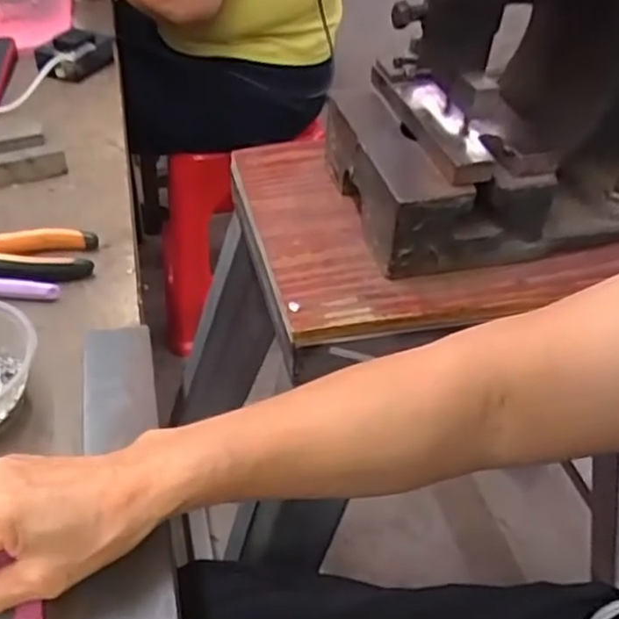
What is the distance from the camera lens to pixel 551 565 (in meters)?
1.07

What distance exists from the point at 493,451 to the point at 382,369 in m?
0.08

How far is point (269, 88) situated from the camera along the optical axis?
114.6 cm

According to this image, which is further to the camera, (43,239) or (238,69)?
(238,69)

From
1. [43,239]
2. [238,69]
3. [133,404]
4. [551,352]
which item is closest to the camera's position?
[551,352]

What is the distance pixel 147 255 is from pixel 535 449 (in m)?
1.34

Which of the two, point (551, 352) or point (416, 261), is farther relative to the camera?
point (416, 261)

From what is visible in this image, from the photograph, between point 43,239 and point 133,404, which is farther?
point 43,239

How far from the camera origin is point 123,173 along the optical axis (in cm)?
66.1

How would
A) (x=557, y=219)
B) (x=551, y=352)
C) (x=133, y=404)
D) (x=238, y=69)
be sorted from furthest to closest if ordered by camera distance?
(x=238, y=69)
(x=557, y=219)
(x=133, y=404)
(x=551, y=352)

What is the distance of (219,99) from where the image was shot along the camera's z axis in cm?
112.1

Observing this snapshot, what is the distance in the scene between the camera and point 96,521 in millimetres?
309

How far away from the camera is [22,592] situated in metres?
0.30

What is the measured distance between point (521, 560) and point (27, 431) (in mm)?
863

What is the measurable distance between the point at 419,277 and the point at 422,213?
0.197 ft

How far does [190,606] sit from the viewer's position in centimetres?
52.5

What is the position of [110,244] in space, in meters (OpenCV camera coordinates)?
(-0.176, -0.057, 0.574)

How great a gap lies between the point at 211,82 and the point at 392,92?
20.73 inches

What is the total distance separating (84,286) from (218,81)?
26.62 inches

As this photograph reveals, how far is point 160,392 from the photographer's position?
4.596ft

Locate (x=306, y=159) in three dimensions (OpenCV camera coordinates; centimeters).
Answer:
(-0.9, -16.3, 75.3)

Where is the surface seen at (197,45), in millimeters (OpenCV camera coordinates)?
(-186, -424, 1083)

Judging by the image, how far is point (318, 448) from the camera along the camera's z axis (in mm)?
368
